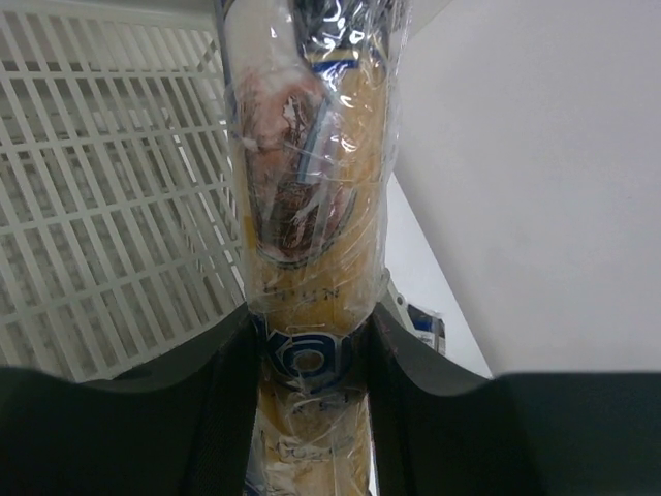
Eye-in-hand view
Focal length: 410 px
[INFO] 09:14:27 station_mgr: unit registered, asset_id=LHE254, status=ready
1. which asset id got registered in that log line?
The registered asset id is LHE254.
2. How far away from the viewer does the surface at <170, 315> sit in mm? Tell me briefly.
217 millimeters or so.
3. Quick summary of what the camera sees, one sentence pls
Two dark gripper fingers are holding a long, shiny plastic-wrapped package upright, with a white slatted plastic structure on the left and a plain pale surface on the right.
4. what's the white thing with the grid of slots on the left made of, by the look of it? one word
Plastic
5. Find the real distance, not the image one, between the surface at <363, 156> and the packet at <310, 196>. (Unit: mm) Tell me briefly.
Close to 16 millimeters.
6. Given the surface at <583, 260> and the surface at <357, 230>, return the one closer to the camera. Tell me briefly.
That would be the surface at <357, 230>.
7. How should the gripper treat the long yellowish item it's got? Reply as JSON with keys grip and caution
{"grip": "firm but gentle", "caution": "avoid squeezing hard or bending it, and watch for the slick wrapper slipping"}
